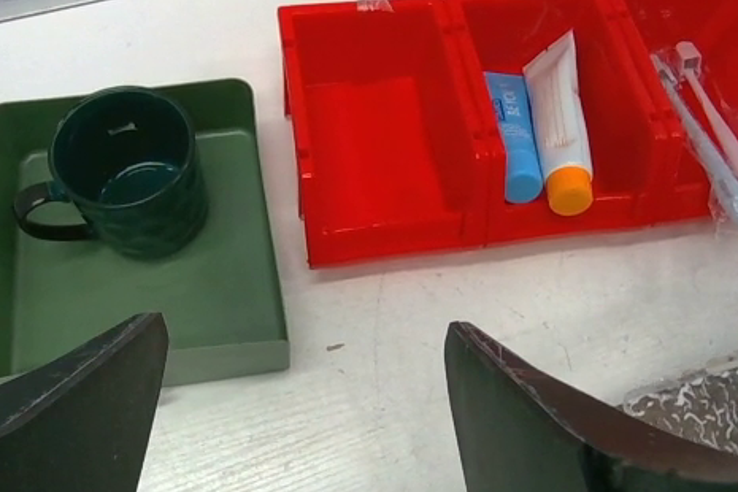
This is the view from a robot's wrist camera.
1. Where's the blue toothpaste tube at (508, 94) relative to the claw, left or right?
right
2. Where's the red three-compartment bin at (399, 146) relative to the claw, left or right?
right
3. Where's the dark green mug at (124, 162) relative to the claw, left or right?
left
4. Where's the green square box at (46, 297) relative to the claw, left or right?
left
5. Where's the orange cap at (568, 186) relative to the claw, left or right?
right
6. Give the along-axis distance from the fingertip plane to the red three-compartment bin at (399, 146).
approx. 288 millimeters
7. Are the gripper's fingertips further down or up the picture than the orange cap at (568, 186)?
down
